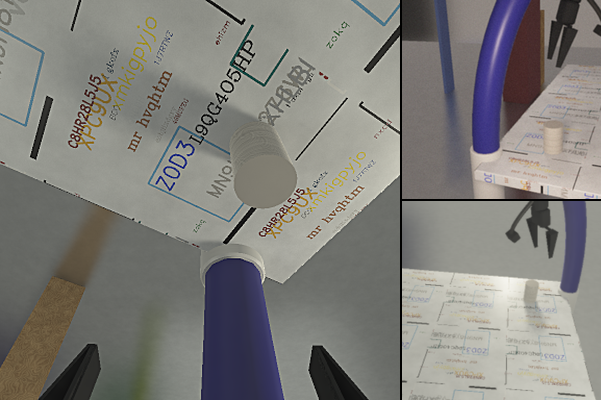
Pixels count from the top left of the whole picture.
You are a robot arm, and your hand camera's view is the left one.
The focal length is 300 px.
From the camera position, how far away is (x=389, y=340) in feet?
5.385

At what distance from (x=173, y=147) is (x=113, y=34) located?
11.7cm

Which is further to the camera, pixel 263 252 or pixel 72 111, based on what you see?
pixel 263 252

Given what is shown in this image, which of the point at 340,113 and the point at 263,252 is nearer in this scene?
the point at 340,113

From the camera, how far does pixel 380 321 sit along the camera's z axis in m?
1.549

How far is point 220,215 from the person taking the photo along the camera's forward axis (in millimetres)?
378

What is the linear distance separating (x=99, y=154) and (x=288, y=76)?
0.698 feet

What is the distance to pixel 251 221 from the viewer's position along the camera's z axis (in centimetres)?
38.2

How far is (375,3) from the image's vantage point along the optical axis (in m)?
0.248

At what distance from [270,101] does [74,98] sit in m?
0.194

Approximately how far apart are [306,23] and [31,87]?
26.2 cm

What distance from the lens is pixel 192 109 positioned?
11.98 inches

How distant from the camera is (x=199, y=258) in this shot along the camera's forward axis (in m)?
1.331

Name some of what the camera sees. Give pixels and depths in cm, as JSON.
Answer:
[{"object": "cylinder", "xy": [260, 166], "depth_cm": 25.0}]

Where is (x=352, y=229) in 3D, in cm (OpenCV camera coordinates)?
(62.1, 12.1, 121.2)

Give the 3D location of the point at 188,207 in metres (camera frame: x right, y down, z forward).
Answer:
(-0.013, 0.010, 0.373)

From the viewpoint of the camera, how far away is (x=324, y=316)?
1536 millimetres
